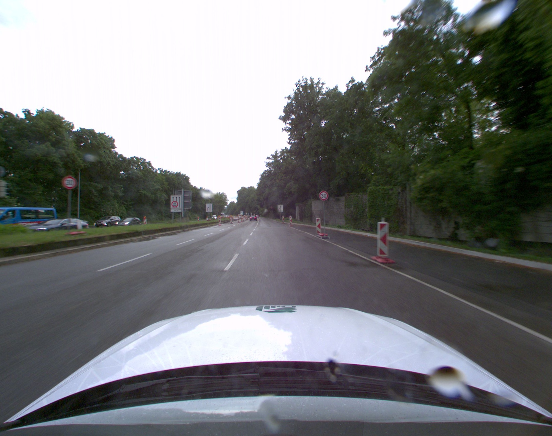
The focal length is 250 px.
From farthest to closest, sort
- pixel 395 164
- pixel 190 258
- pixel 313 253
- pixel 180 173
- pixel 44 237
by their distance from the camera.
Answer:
pixel 180 173
pixel 395 164
pixel 44 237
pixel 313 253
pixel 190 258

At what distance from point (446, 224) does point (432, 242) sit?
6.08m

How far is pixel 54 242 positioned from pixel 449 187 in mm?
16634

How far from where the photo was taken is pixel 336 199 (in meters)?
30.4

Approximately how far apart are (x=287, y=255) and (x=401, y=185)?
14.5 meters

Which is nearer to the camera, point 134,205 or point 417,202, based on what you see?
point 417,202

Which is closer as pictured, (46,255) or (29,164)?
(46,255)

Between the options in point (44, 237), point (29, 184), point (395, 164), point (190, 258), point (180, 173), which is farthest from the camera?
point (180, 173)

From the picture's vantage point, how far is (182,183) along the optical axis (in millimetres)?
78635

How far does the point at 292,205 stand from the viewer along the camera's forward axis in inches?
2673

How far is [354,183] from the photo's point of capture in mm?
31380

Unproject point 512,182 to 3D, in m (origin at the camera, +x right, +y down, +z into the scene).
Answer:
(8.24, -1.25, 8.65)

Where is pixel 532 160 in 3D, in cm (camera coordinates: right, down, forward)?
(840, -186, 811)

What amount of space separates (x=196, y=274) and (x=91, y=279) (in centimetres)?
245

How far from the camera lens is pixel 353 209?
85.5ft

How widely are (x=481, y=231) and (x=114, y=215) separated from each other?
168 feet

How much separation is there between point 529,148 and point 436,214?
8280 millimetres

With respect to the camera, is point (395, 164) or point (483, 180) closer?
point (483, 180)

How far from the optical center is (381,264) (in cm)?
760

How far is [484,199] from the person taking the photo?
938 centimetres

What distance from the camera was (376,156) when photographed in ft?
74.0

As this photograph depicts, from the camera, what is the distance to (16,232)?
40.5 ft

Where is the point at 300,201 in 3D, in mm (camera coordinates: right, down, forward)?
(5270, -3449, 52454)
